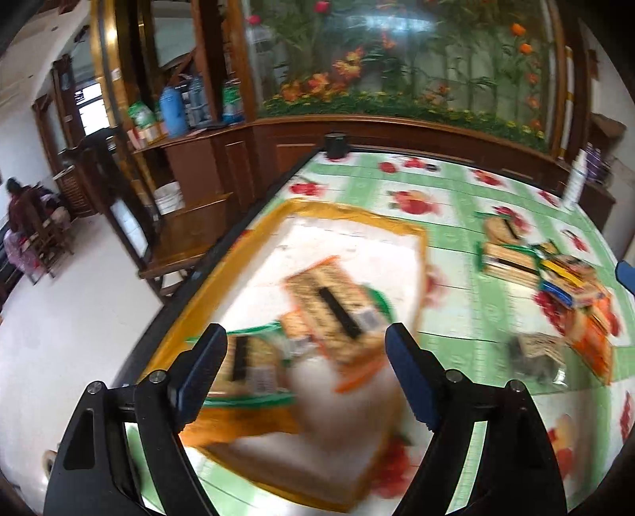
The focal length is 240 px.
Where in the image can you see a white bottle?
(576, 183)

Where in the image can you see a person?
[19, 211]

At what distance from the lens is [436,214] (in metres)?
0.34

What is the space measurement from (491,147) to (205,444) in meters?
1.43

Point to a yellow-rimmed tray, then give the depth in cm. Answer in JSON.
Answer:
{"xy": [349, 214], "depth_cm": 29.8}

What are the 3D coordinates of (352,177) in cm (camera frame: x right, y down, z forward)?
(9.3, -16.4, 45.9)

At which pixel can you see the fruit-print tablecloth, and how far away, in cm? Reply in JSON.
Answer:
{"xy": [449, 237], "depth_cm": 29.9}

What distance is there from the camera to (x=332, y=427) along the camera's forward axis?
5.91 inches

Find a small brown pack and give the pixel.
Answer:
(539,349)

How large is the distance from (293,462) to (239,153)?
1.43m

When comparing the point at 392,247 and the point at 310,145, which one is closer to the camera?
the point at 392,247

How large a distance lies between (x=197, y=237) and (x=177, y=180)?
34.38 inches

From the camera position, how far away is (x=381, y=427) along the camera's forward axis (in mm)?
142

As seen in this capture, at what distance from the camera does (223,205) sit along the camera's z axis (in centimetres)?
98.0

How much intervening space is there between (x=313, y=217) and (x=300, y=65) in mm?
1142

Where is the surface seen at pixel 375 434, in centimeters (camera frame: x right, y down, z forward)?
(5.1, 12.6, 13.9)

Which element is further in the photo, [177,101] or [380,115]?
[177,101]

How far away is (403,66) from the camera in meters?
0.83

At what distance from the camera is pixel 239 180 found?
1.39 metres

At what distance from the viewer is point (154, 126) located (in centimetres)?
128.9

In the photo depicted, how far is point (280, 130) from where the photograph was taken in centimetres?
118.8

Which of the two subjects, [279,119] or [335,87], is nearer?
[335,87]

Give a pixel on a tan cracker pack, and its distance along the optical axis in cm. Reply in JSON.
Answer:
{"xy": [330, 305], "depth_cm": 19.2}
